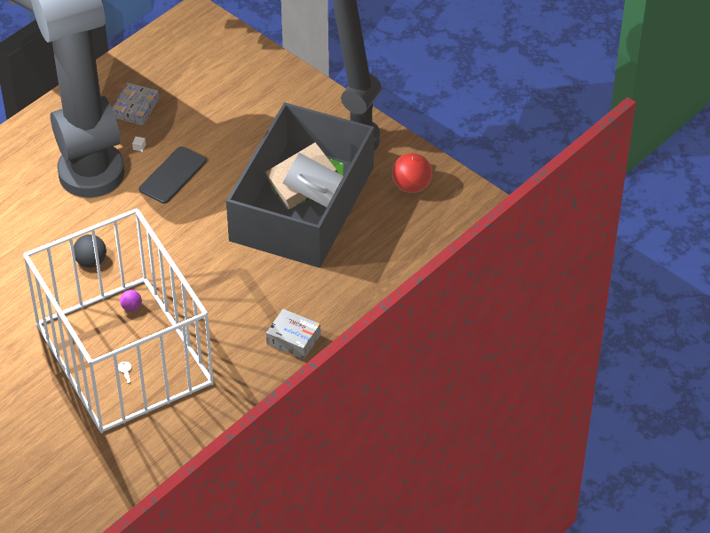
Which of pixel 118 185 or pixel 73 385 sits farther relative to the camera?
pixel 118 185

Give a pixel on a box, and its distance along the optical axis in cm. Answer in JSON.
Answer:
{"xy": [293, 333], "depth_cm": 393.0}

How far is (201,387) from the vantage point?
12.729 ft

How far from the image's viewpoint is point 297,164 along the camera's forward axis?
407.3cm

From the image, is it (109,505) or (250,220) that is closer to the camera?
(109,505)

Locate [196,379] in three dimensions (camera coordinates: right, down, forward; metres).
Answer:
(-0.304, 0.217, 3.902)

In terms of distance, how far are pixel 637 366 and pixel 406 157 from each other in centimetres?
121.2

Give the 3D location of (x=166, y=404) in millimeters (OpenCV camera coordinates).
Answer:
(-358, 262, 3863)

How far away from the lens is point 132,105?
171.39 inches

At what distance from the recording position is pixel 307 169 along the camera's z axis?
407.4cm

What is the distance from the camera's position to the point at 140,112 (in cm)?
433.9

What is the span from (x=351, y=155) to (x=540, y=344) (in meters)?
0.578

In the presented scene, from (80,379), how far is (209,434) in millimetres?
285

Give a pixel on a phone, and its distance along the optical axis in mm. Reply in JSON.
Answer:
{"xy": [172, 174], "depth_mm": 4247}

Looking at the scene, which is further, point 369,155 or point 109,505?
point 369,155

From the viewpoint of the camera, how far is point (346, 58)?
412.2 cm

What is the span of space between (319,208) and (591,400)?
768 millimetres

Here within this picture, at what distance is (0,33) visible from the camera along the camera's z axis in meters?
5.935

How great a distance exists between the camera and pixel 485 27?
5.948 m
